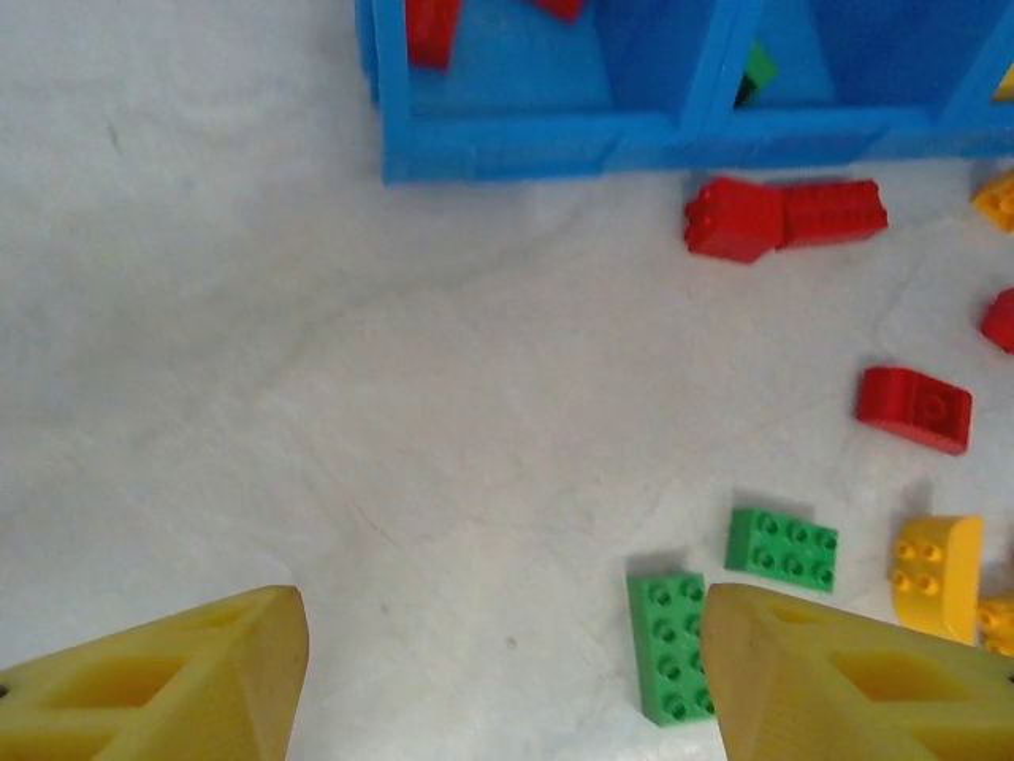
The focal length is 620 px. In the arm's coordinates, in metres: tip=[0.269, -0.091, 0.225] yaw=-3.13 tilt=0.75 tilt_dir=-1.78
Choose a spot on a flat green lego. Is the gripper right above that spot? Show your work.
Flat green lego: at (669, 647)
Going straight down, the gripper lands at: (414, 577)
Offset right in the picture ≈ 0.115 m
Offset up in the picture ≈ -0.031 m
Picture right, in the arm's axes = (cos(yaw), sin(yaw)) = (cos(-3.13), sin(-3.13)) = (-1.000, -0.012)
Picture up, in the arm's axes = (-sin(yaw), cos(yaw)) = (0.012, -1.000)
Move = offset right · picture right + offset up · picture up = 0.115 · (-1.000, -0.012) + (-0.031) · (0.012, -1.000) = (-0.115, 0.030) m
Target = tip + move = (0.269, -0.091) + (-0.115, 0.030) = (0.154, -0.061) m
Length of the move = √((-0.115)² + 0.030²) = 0.119 m
Lined up (within 0.02 m)? 0.119 ≥ 0.02, so no
